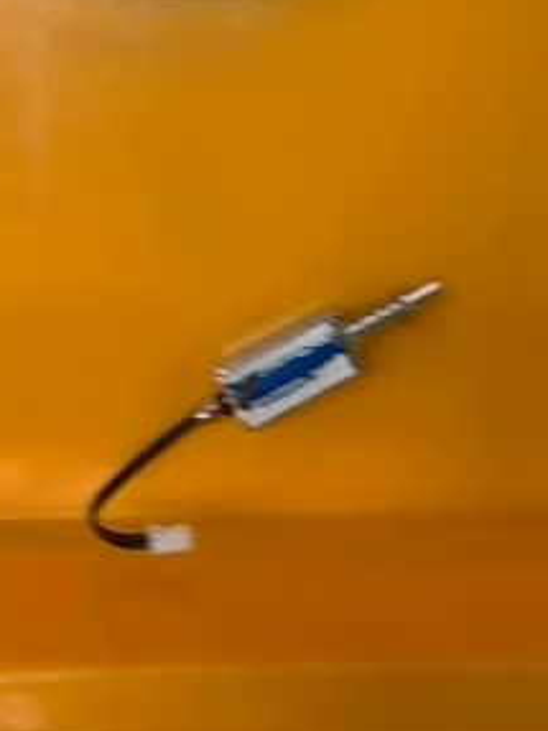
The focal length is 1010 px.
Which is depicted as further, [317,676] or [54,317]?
[54,317]

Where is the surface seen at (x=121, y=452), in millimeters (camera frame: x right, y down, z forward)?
(-37, 21, 242)

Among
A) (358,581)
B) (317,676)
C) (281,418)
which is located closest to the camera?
(317,676)

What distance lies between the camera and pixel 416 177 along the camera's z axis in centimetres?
23.1

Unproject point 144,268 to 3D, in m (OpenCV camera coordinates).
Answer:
(-0.030, -0.021, 0.233)

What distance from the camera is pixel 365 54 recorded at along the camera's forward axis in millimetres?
225

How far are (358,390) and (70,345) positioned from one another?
2.70 inches

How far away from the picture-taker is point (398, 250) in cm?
23.4

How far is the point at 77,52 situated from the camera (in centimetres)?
22.3

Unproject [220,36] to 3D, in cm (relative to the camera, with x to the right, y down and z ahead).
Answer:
(-1.2, -6.8, 22.3)

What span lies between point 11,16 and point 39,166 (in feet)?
0.100

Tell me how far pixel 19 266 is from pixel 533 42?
0.122 meters

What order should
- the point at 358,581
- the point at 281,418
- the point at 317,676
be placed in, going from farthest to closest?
1. the point at 281,418
2. the point at 358,581
3. the point at 317,676

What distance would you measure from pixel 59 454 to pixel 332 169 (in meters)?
0.092

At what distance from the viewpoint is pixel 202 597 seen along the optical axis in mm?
212

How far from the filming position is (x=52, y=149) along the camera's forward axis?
22.7 cm

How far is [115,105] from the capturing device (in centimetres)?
22.5

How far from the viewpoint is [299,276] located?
0.235 m

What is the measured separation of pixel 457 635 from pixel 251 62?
128mm

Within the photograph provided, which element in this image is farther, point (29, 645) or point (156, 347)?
point (156, 347)

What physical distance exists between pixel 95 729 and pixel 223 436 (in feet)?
0.263

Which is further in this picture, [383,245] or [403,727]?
[383,245]

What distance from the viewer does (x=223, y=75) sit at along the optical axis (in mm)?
225
